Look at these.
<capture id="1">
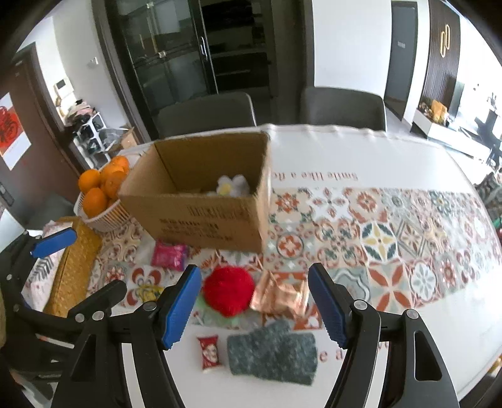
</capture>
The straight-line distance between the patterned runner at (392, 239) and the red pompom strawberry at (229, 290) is 33 cm.
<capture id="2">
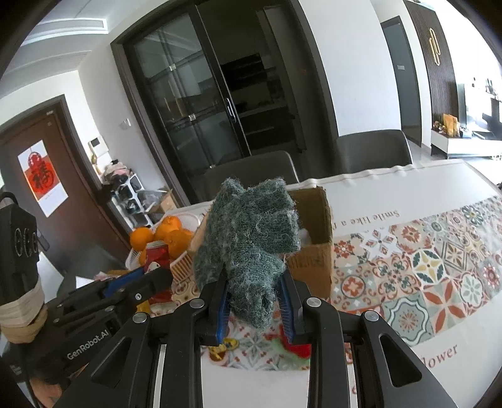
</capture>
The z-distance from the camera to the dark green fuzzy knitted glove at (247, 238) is 10 cm.
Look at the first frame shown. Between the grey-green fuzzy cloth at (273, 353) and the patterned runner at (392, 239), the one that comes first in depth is the grey-green fuzzy cloth.
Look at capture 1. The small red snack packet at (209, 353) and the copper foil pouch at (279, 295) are 14 cm apart.
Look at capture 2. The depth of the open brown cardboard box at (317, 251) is 24 cm.
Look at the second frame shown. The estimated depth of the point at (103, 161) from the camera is 150 cm.
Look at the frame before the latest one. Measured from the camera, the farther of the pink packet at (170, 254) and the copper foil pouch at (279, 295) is the pink packet.
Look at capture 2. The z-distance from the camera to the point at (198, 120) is 144 cm.
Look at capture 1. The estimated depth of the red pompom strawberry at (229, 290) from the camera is 24 cm.
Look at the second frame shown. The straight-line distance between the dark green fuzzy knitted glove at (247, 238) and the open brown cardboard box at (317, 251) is 17 cm.
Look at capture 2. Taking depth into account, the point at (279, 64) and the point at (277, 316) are 165 cm apart.
